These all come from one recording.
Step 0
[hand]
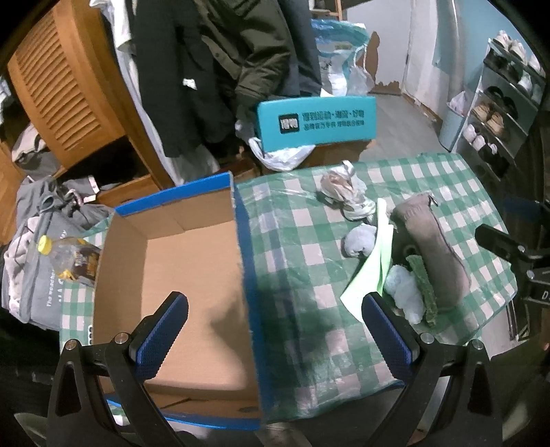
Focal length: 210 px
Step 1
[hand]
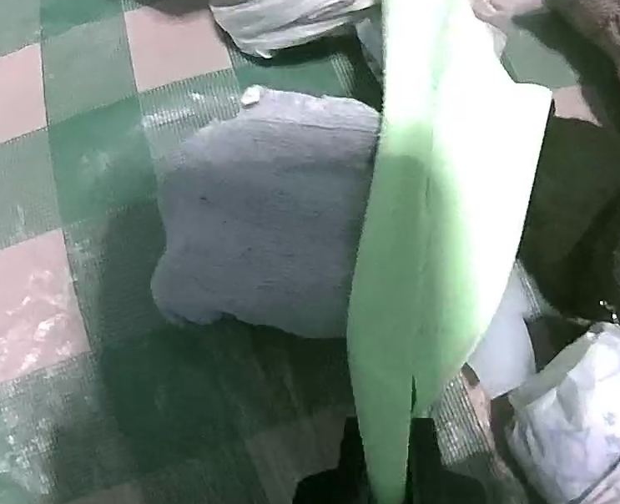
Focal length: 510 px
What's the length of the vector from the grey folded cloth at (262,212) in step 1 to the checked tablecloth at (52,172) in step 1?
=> 8 cm
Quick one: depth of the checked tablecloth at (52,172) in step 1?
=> 13 cm
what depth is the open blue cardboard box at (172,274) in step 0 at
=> 33 cm
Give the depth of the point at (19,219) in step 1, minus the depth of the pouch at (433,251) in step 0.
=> -14 cm
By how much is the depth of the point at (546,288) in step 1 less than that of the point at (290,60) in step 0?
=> 29 cm
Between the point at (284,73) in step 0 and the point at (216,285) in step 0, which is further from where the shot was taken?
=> the point at (284,73) in step 0
